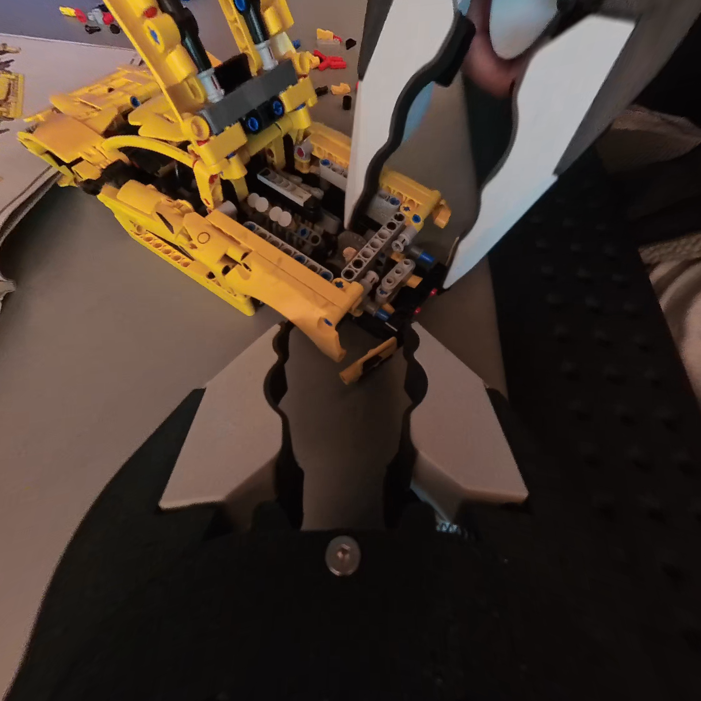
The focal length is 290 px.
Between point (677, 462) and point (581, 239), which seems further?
point (581, 239)

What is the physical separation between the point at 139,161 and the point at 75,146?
0.04 metres

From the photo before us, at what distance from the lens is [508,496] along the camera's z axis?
63 mm

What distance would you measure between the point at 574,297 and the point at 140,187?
25.7cm

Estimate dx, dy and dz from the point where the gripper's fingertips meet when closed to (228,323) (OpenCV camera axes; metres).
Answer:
(-0.074, -0.002, 0.025)

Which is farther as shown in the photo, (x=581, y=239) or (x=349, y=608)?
(x=581, y=239)

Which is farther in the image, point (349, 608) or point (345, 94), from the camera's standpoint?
point (345, 94)

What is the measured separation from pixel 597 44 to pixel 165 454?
7.01 inches

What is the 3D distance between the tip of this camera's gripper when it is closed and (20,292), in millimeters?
196

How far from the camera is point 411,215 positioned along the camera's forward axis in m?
0.17

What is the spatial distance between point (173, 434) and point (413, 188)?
0.17m

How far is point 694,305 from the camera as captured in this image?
0.20 meters

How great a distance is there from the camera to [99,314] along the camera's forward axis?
17.2 centimetres

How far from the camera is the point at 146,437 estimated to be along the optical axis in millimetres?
149

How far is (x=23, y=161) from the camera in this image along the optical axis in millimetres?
200

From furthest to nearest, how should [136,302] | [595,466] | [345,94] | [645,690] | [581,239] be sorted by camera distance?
[345,94] → [581,239] → [136,302] → [595,466] → [645,690]

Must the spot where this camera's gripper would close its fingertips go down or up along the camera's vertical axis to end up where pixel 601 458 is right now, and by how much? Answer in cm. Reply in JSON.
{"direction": "down", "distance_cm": 6.8}

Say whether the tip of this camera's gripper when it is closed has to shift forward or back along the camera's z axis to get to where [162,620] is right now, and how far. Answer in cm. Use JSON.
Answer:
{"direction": "back", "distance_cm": 11.0}

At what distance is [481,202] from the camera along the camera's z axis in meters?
0.13

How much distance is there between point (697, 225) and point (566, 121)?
0.14 metres

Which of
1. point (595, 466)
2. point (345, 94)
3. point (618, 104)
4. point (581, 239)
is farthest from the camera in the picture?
point (345, 94)

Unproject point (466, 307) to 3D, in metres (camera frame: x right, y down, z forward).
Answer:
(0.077, -0.029, 0.196)

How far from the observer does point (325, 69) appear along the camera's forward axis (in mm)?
288

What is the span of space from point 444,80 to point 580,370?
6.39 inches

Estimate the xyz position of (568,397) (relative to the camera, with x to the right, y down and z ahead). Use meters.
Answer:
(0.117, 0.025, 0.157)

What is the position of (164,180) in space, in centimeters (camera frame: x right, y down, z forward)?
(-10.4, -9.5, 16.5)

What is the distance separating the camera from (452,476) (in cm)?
6.6
